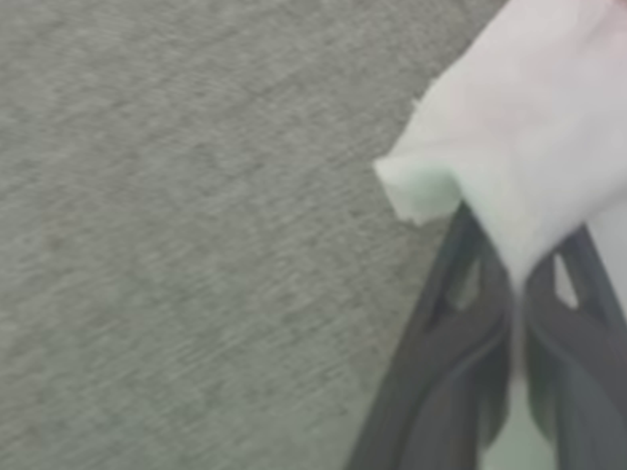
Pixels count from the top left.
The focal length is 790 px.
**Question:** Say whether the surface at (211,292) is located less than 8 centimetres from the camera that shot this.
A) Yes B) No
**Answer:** B)

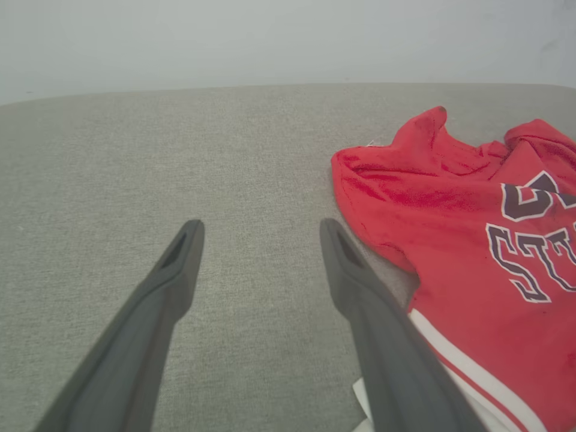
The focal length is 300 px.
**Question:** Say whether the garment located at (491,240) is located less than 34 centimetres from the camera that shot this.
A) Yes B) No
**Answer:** A)

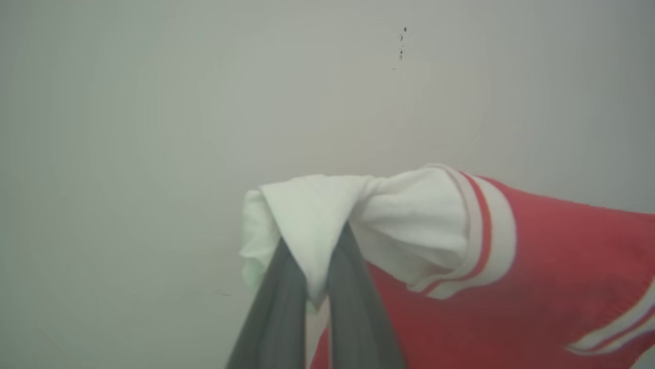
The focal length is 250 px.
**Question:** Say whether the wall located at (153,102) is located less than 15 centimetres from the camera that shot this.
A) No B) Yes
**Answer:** A)

